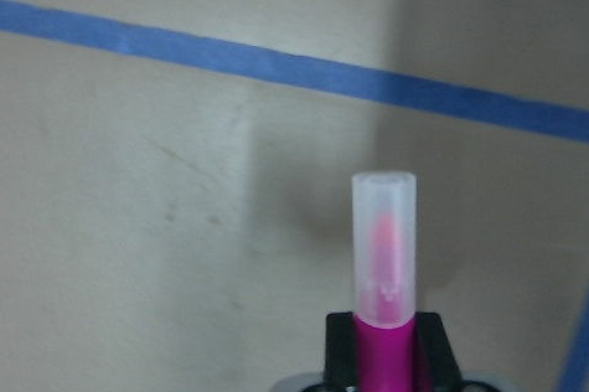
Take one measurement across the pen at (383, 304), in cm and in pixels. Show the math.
True span ~ 1.4 cm
Opposite edges: (356, 304), (414, 304)
Span in the image = 414 - 356 = 58 px
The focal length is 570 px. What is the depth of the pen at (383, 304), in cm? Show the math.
Distance = focal length * true span / span in the image = 570 * 1.4 / 58 = 13.8 cm
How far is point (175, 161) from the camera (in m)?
0.188
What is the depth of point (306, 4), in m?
0.177
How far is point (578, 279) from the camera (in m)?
0.192
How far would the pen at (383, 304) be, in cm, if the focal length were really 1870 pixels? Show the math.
Distance = focal length * true span / span in the image = 1870 * 1.4 / 58 = 45.1 cm
